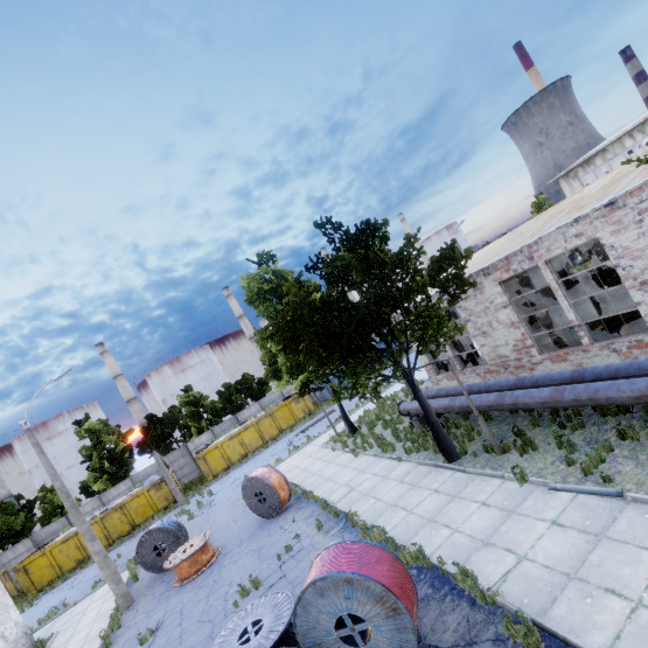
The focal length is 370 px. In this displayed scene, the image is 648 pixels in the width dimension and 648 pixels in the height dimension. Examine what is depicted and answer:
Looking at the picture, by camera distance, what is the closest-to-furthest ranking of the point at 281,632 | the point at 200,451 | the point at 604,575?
the point at 604,575
the point at 281,632
the point at 200,451

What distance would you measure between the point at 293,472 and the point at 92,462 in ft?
89.3

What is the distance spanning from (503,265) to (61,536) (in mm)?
37179

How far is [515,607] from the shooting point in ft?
18.8

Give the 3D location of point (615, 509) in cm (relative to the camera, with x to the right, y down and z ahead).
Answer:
(549, 351, 665)

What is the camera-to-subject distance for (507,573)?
6.61 metres

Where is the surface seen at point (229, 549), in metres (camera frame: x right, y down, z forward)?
(-3.94, 9.47, 15.30)

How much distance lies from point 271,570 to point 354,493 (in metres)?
3.87

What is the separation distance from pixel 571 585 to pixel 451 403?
26.5 ft

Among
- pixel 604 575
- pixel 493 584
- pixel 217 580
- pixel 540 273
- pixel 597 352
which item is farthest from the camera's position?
pixel 540 273

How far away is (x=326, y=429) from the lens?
27432 mm

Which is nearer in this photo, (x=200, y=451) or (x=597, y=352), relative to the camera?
(x=597, y=352)

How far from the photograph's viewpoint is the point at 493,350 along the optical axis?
50.2ft

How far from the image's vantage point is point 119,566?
22.1m

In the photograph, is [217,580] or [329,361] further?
[217,580]

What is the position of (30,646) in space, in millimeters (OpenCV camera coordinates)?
(-12726, 14072, 16024)

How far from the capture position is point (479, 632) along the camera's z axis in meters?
5.84

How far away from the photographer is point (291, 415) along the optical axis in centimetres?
3650

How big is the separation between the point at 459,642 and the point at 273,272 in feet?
57.6

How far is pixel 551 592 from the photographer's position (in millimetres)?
5803

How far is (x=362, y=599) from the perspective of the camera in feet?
19.1

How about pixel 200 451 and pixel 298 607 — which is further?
pixel 200 451

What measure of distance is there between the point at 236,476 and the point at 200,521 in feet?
21.8
